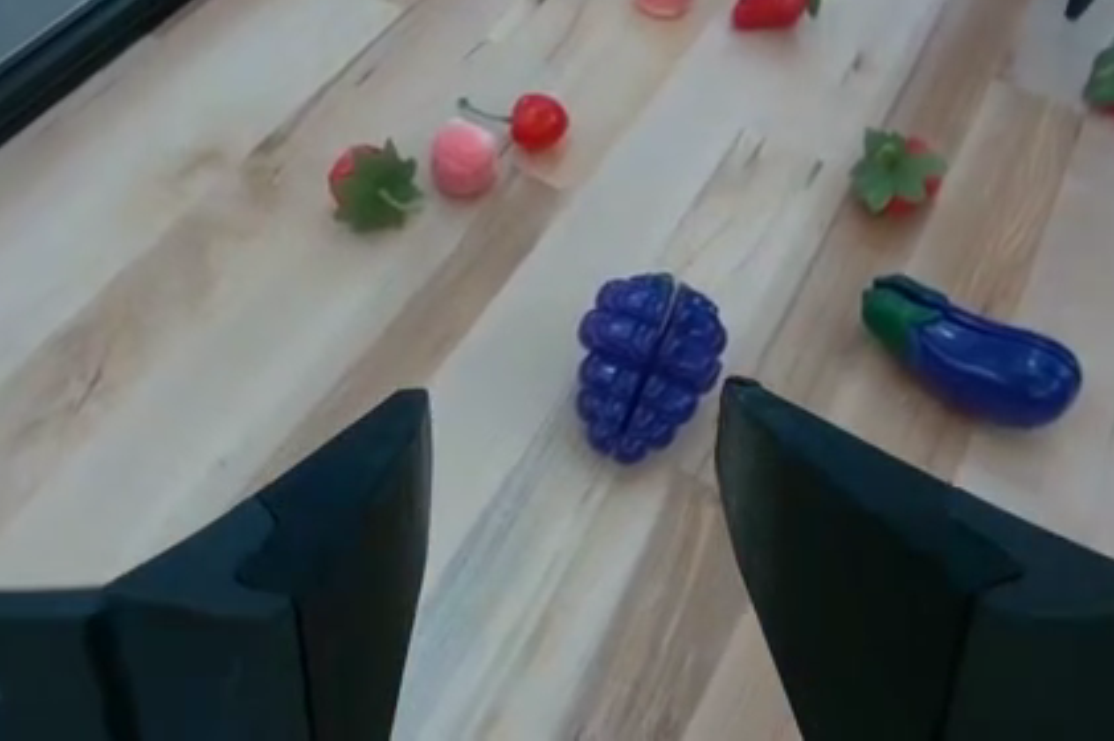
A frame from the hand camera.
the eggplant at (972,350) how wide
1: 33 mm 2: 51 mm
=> 1
